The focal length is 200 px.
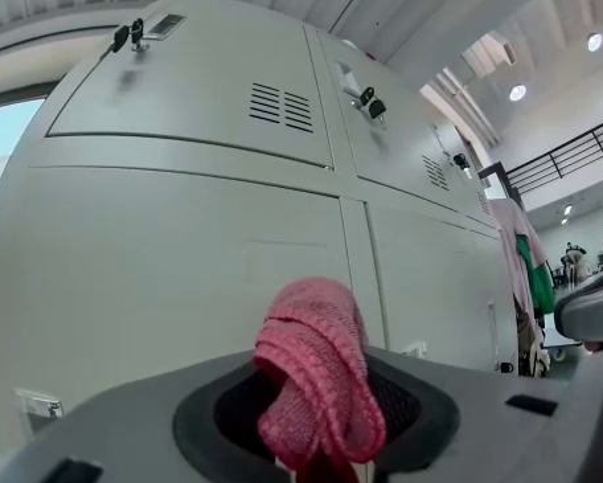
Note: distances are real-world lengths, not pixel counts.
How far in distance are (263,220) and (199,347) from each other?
0.09m

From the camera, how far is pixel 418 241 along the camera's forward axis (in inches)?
8.59

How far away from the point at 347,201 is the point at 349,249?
0.156 feet

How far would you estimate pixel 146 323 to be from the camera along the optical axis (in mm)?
91

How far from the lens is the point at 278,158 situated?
16.5 centimetres

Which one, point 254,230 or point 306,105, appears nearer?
point 254,230

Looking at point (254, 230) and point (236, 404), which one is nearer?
point (236, 404)

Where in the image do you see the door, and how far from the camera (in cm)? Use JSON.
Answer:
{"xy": [172, 257], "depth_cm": 10.8}

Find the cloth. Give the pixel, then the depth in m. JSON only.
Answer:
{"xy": [316, 380], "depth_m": 0.062}

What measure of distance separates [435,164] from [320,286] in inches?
14.93

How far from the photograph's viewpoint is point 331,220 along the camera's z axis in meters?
0.17

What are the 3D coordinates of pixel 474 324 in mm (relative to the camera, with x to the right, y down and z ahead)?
(269, 128, 235)

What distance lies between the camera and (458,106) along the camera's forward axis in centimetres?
341.9

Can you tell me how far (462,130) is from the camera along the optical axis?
388.8 cm

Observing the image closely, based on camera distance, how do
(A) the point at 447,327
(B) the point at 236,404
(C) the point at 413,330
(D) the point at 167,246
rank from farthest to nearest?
(A) the point at 447,327 > (C) the point at 413,330 > (D) the point at 167,246 > (B) the point at 236,404

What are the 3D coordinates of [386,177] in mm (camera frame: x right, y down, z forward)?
(104, -79, 229)

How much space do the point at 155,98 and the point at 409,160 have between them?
32.7cm

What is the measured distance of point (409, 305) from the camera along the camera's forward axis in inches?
7.07

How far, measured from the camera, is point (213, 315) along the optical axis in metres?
0.11
